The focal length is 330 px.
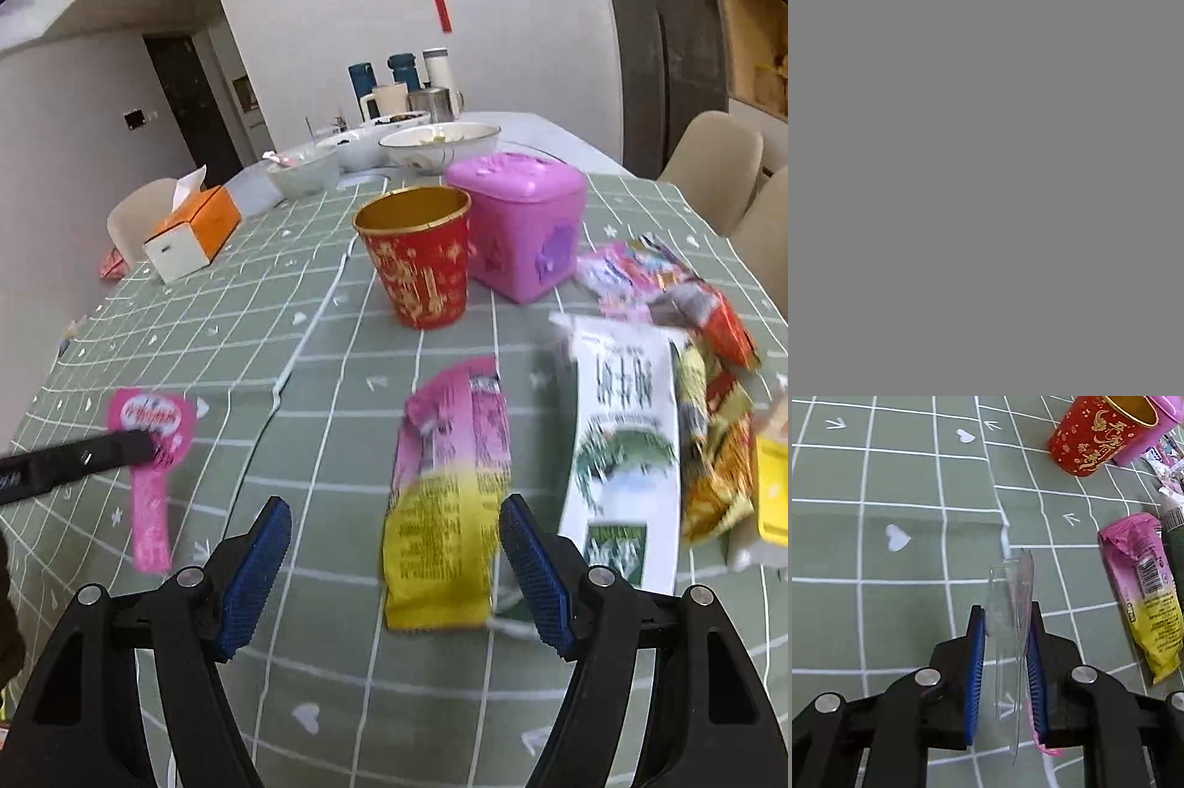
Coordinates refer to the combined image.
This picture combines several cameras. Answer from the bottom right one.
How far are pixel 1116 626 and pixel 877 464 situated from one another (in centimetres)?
20.0

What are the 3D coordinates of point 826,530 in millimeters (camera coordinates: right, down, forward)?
(-91, -31, 164)

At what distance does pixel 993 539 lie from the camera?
0.670ft

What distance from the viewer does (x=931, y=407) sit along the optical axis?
0.225 meters

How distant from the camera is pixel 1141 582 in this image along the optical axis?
0.737ft

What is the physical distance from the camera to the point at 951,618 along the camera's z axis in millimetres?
177

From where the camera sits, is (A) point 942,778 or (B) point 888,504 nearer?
(A) point 942,778

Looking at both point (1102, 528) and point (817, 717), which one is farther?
point (1102, 528)

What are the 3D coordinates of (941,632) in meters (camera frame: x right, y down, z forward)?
(-0.025, 0.022, 0.173)

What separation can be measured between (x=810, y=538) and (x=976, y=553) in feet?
0.325

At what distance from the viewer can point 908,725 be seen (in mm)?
67

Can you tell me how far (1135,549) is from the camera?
0.229 meters

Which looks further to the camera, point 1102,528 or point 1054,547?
point 1102,528

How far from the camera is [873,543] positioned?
0.173 m

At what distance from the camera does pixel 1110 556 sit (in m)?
0.238

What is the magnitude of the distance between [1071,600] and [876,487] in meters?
0.146

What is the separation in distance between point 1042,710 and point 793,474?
18.8cm
